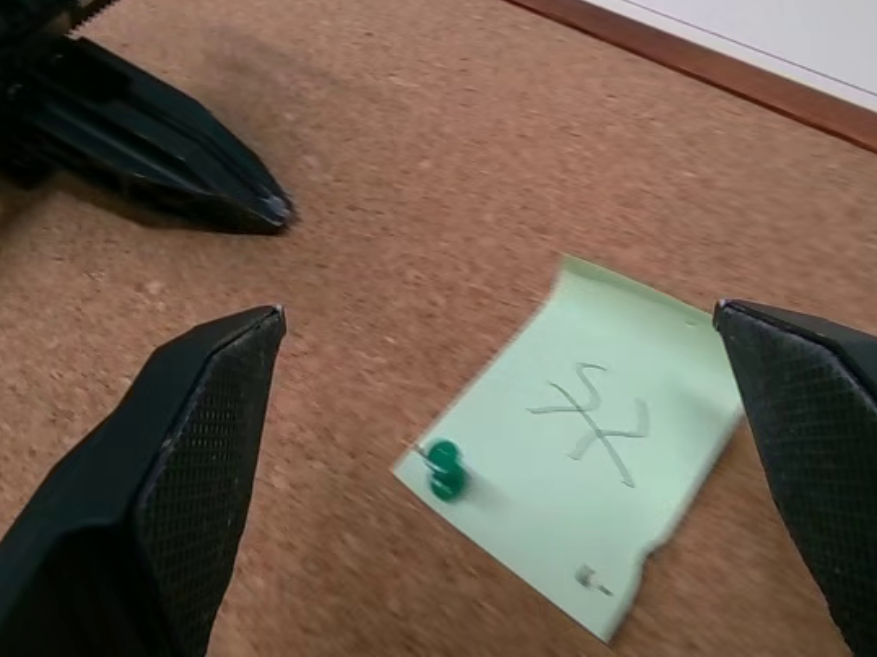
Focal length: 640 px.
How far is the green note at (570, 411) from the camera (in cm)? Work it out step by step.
Real size: about 5.0 cm
Endpoints: (498, 356), (689, 503)
Apparent size = sqrt((689 - 498)^2 + (503 - 356)^2) = 241 px
Depth = focal length * real size / apparent size = 640 * 5.0 / 241 = 13.3 cm
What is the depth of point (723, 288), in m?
0.164
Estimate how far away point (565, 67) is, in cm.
22.9
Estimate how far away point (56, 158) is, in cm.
17.0
